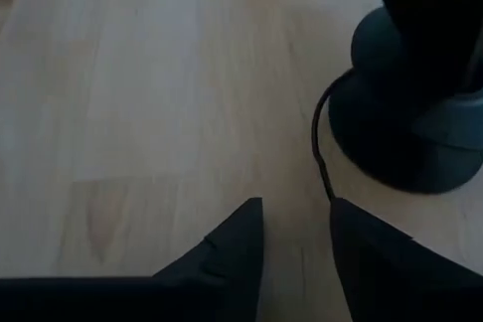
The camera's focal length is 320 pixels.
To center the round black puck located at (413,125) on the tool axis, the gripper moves 0.034 metres to the right and 0.030 metres up.
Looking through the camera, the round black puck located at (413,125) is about 0.096 metres away.
